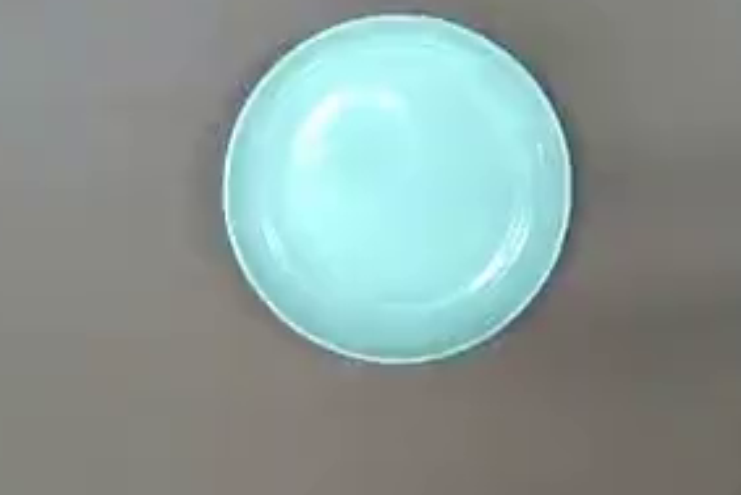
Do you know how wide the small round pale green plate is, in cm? Approx. 19.9 centimeters
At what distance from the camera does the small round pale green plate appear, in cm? Approx. 59.0 centimeters
